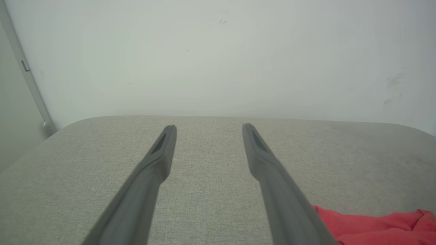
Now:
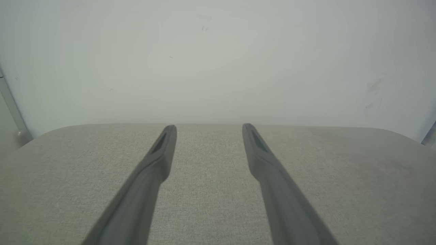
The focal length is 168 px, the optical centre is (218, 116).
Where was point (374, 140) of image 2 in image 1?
[394, 135]
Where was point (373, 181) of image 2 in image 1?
[393, 175]
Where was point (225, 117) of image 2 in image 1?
[240, 111]
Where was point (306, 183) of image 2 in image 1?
[326, 175]
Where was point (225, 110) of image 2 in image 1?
[240, 104]
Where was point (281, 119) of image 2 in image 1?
[296, 113]
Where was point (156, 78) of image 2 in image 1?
[174, 72]
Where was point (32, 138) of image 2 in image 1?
[56, 129]
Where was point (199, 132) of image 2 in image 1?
[218, 124]
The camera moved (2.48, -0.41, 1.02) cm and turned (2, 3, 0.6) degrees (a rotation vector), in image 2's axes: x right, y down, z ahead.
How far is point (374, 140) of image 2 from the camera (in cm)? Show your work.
In image 1: (394, 135)
Lens distortion: too large to triangulate
Estimated depth ≈ 44.9 cm
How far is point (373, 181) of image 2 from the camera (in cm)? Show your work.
In image 1: (393, 175)
Lens distortion: too large to triangulate
Estimated depth ≈ 29.6 cm
